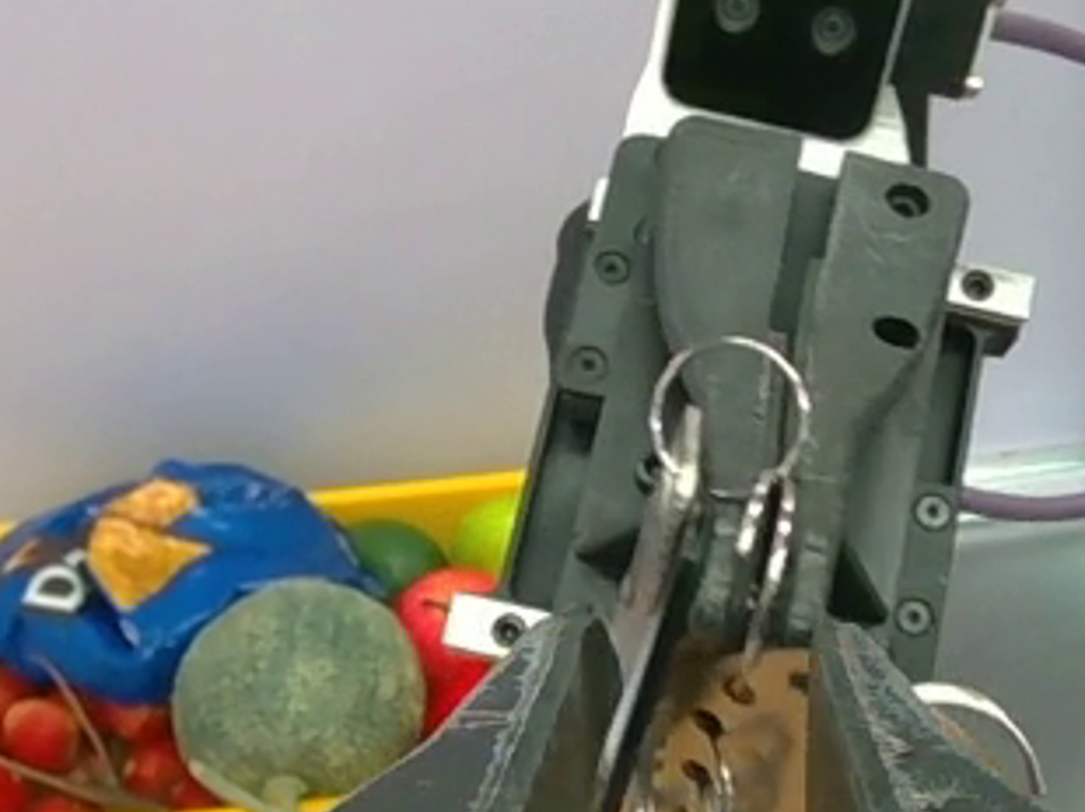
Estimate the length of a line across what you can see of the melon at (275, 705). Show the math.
Physical size ≈ 11.1 cm
Opposite edges: (190, 752), (402, 636)
Size in pixels = √((402 − 190)² + (752 − 636)²) = 242 px
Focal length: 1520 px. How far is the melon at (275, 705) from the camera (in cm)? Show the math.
Depth = focal length × physical size ÷ size in pixels = 1520 × 11.1 ÷ 242 = 69.7 cm
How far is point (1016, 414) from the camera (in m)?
0.95
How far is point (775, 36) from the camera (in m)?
0.28
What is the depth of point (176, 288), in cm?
83.6
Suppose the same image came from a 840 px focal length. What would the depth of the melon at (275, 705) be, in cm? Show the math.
Depth = focal length × physical size ÷ size in pixels = 840 × 11.1 ÷ 242 = 38.5 cm
